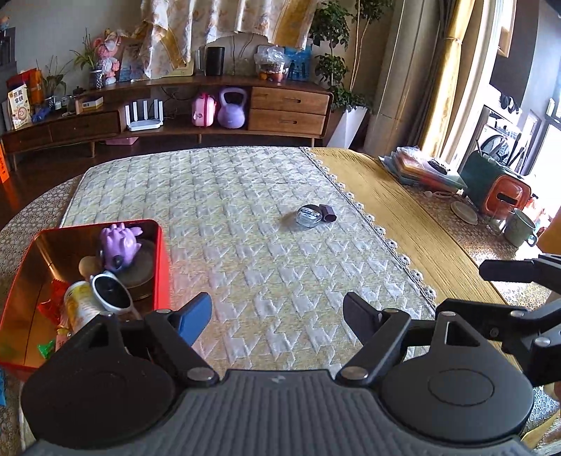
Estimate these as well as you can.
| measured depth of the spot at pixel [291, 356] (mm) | 244 |
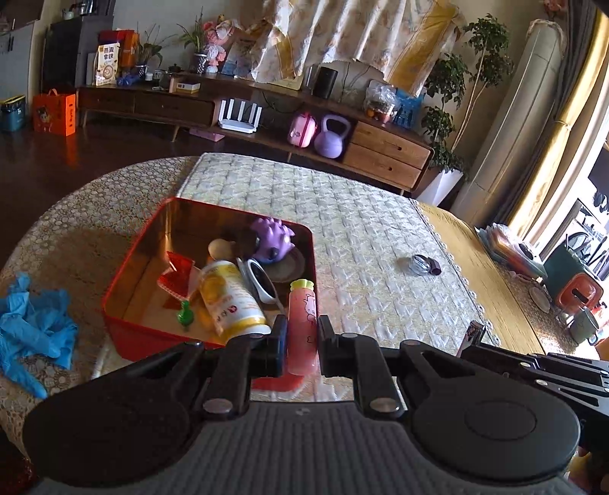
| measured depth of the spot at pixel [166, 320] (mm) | 256 |
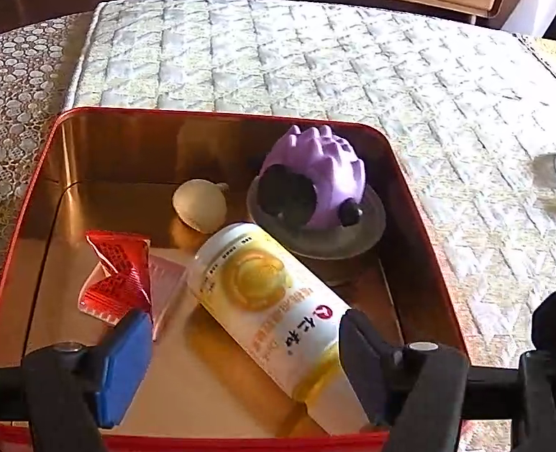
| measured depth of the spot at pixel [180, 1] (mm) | 494 |
